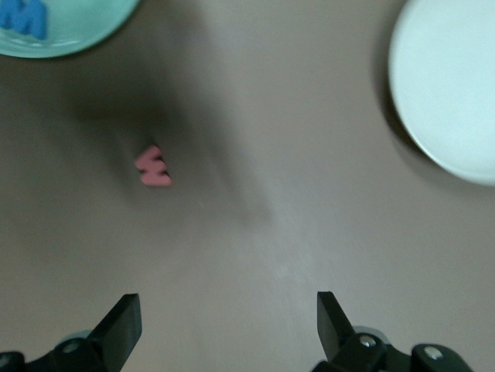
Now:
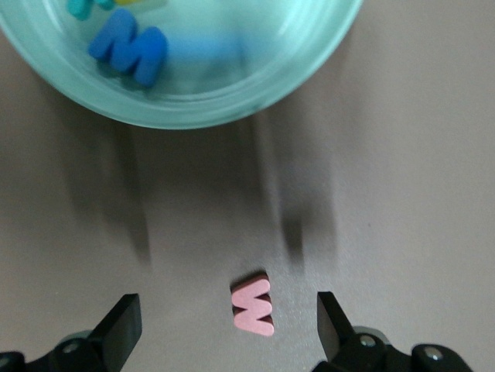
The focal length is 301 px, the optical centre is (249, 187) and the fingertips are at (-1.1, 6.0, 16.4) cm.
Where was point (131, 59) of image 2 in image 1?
[25, 21]
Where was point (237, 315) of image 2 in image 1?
[144, 176]
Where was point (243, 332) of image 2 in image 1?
[151, 187]
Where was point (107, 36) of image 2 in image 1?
[4, 10]
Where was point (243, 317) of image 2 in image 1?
[148, 176]
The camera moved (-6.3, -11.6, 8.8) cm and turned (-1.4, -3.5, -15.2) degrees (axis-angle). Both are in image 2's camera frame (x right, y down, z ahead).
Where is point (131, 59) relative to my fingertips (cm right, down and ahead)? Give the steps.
Match in image 1: (25, 21)
Lens distortion: small
With the camera's turn undone = (25, 21) rotated by (1.4, 3.5, 15.2) degrees = (99, -32)
Disparity in y = -32 - 59 = -91 px
Pixels from centre = -32 - 187 = -219 px
Depth = (focal length · move down - pixels from centre · move ahead) / disparity = (301 · (-11.6) - (-219) · 8.8) / (-91) = (-3491.6 - (-1927.2)) / (-91) = -1564.4 / (-91) = 17.2 cm
Right of the camera = (x - centre x) · depth / focal length = (131 - 249) · 17.2 / 301 = -6.7 cm
Down from the camera = (y - centre y) · depth / focal length = (59 - 187) · 17.2 / 301 = -7.3 cm
Offset = (right, down, depth) - fingertips = (-6.7, -7.3, 17.2) - (-1.1, 6.0, 16.4) = (-5.6, -13.3, 0.8) cm
Between the fingers? no
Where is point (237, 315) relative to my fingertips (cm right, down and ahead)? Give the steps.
Match in image 1: (144, 176)
Lens distortion: small
With the camera's turn undone = (144, 176) rotated by (1.4, 3.5, 15.2) degrees = (171, 145)
Disparity in y = 145 - 315 = -170 px
Pixels from centre = 145 - 187 = -42 px
Depth = (focal length · move down - pixels from centre · move ahead) / disparity = (301 · (-11.6) - (-42) · 8.8) / (-170) = (-3491.6 - (-369.6)) / (-170) = -3122 / (-170) = 18.4 cm
Right of the camera = (x - centre x) · depth / focal length = (237 - 249) · 18.4 / 301 = -0.7 cm
Down from the camera = (y - centre y) · depth / focal length = (315 - 187) · 18.4 / 301 = 7.8 cm
Offset = (right, down, depth) - fingertips = (-0.7, 7.8, 18.4) - (-1.1, 6.0, 16.4) = (0.4, 1.8, 2.0) cm
Between the fingers? no
